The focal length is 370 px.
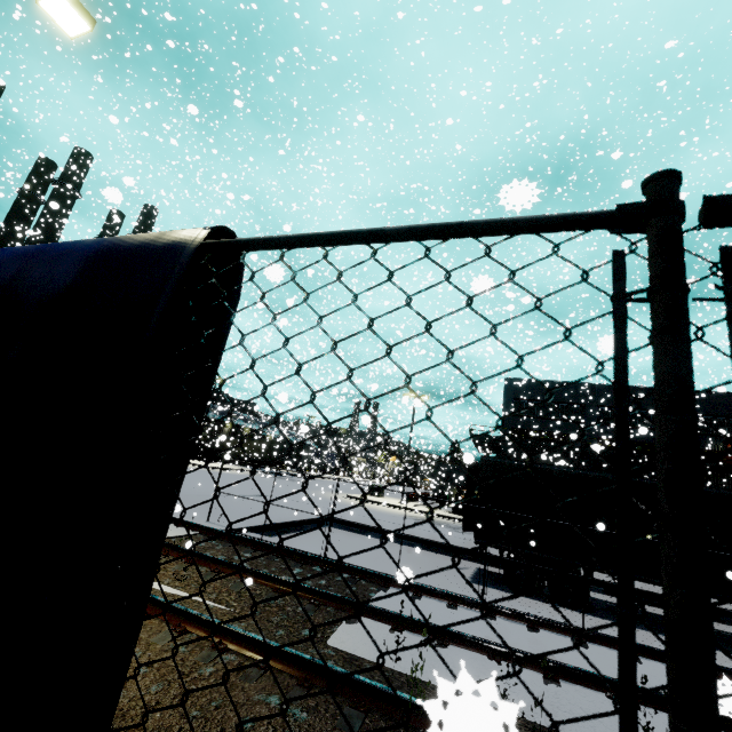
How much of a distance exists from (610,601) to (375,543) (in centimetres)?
838

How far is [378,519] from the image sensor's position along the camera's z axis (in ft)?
62.6

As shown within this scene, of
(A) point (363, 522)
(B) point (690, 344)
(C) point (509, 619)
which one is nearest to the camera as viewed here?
(B) point (690, 344)

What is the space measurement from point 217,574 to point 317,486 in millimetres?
34164

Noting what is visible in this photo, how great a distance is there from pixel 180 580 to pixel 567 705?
6.07m

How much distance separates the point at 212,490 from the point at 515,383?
29.7 metres

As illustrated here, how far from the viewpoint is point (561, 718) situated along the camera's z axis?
4.40 meters

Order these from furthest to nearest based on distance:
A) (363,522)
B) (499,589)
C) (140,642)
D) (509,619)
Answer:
(363,522), (499,589), (509,619), (140,642)

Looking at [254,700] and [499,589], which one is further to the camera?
[499,589]

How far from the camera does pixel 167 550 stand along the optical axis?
7.09m

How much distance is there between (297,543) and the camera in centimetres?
1152

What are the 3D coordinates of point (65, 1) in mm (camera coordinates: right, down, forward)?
(-5553, -6738, 6770)

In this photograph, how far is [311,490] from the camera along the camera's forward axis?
112 ft

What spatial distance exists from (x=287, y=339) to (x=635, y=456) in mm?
40661

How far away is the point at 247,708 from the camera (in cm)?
354

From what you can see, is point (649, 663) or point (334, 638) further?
point (649, 663)

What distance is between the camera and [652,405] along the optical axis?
36125 mm

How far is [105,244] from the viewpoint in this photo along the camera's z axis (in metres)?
1.26

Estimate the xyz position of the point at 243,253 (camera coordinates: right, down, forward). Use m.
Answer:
(-0.39, -0.36, 1.17)

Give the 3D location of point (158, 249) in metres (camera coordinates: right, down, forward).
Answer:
(-0.64, -0.36, 1.12)

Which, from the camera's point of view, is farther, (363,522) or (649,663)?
(363,522)

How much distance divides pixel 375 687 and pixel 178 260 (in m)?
4.70

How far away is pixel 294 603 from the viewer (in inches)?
248
